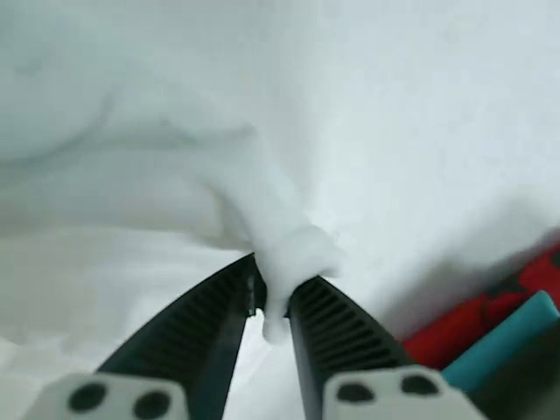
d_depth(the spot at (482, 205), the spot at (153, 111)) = 1.1 inches
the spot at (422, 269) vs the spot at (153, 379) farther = the spot at (422, 269)
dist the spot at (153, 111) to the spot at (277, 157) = 2.1 inches
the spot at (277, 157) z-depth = 6.6 inches
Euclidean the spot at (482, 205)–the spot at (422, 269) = 1.6 inches
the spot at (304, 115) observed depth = 6.5 inches
